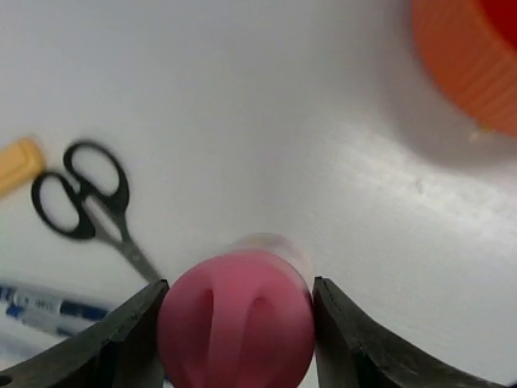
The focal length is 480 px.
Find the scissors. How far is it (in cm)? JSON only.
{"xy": [78, 188], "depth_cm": 29.3}
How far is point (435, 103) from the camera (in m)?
0.281
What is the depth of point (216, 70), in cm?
29.1
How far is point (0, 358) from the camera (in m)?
0.293
